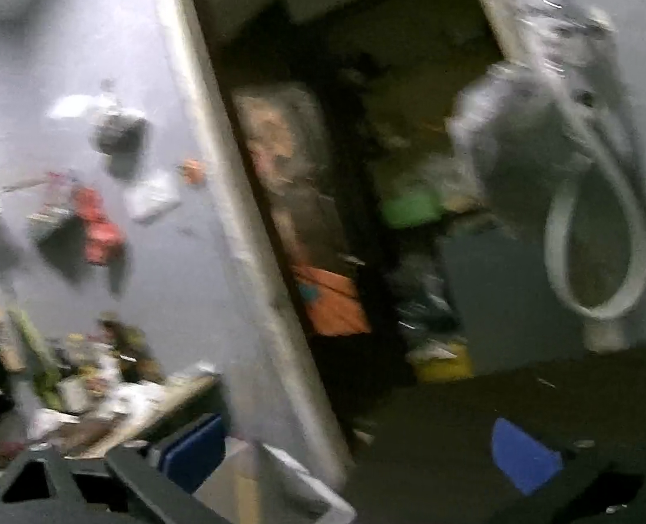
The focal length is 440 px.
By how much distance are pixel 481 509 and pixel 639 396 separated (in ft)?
0.773

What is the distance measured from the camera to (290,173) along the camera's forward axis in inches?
73.83

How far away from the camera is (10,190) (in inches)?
48.93

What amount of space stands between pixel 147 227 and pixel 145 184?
0.122 m

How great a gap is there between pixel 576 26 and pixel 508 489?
0.632 m

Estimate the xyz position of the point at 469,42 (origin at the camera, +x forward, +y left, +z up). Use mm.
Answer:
(1837, -667, 1074)

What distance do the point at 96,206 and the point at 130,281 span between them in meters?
0.266

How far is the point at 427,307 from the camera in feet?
6.123

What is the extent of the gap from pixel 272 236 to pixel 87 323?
2.572 ft

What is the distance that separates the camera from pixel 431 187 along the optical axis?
2.098 meters

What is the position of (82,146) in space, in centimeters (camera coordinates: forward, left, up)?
(123.5, 77.4, 39.0)

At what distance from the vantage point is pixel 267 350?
1.076 meters

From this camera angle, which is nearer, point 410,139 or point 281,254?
point 281,254

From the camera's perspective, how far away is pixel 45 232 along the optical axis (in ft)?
4.064

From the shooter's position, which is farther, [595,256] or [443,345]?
[443,345]

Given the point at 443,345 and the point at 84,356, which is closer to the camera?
the point at 84,356

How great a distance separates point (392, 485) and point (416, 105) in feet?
6.394

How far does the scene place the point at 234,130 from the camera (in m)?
1.097

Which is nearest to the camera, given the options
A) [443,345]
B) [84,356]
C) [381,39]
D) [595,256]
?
[595,256]

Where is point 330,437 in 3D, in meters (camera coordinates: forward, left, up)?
(1.090, -0.014, -0.460)

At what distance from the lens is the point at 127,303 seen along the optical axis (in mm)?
1263

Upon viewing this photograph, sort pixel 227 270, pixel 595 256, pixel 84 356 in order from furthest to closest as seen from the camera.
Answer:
pixel 84 356
pixel 227 270
pixel 595 256

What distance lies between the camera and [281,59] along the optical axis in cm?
177.9
